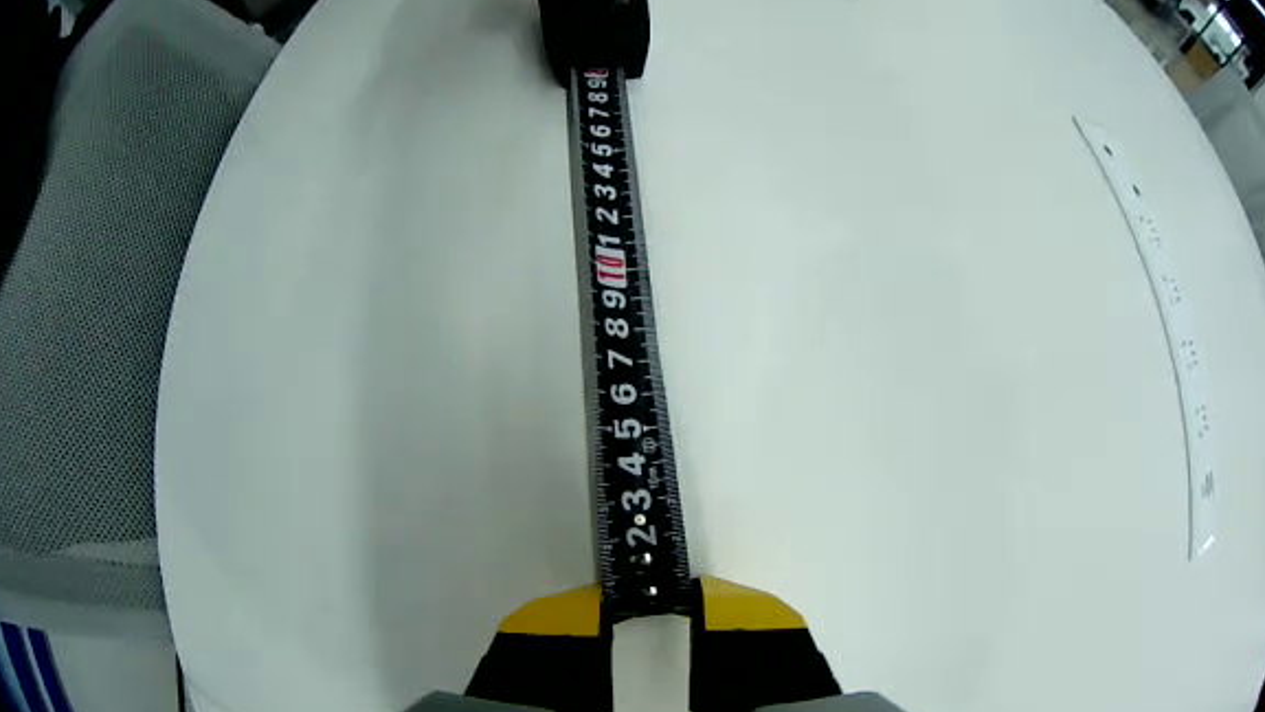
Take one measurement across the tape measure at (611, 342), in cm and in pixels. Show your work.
Physical size ≈ 2.1 cm
Endpoints: (584, 346), (656, 337)
Apparent size = √((656 − 584)² + (346 − 337)²) = 73 px
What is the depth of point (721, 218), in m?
0.153
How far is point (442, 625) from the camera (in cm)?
12.1
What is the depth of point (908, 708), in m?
0.110
